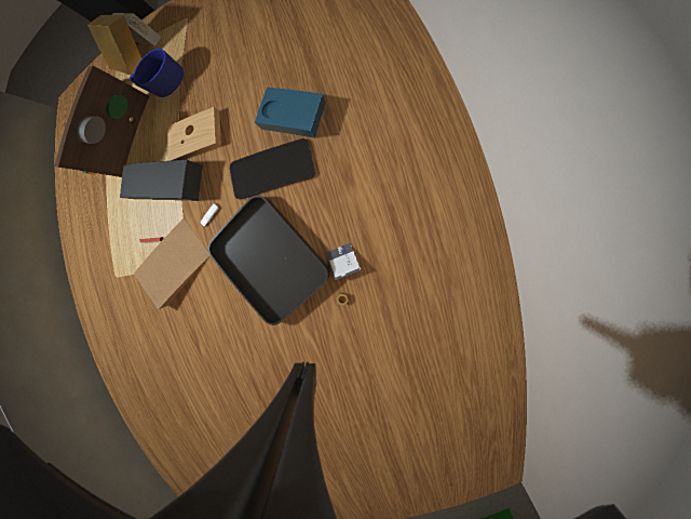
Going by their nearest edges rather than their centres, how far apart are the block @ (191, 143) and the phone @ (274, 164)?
about 0.047 metres
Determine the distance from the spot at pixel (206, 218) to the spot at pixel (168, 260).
about 0.122 metres
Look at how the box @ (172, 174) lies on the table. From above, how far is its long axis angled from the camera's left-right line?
about 6°
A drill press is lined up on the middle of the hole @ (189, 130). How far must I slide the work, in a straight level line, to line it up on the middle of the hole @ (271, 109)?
about 0.183 metres
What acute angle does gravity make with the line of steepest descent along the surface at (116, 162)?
about 0°
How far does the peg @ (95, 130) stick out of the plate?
about 0.037 metres
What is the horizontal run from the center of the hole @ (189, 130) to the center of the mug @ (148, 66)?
about 0.189 metres
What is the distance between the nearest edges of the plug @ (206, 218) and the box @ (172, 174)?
about 0.033 metres
